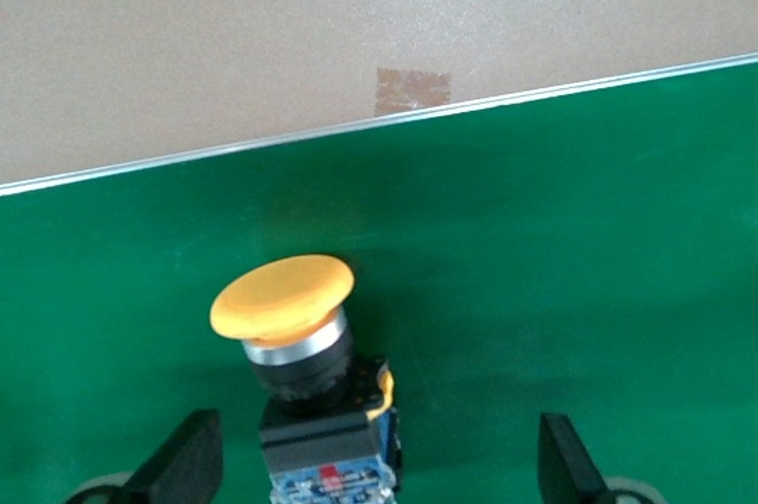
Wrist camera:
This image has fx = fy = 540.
How should the TCP move, along its own three axes, to reach the yellow-capped button? Use a full sentence. Answer: Along the gripper's own axes, the yellow-capped button is offset from the fingertips by 2.5cm left, 4.4cm up and 1.6cm back.
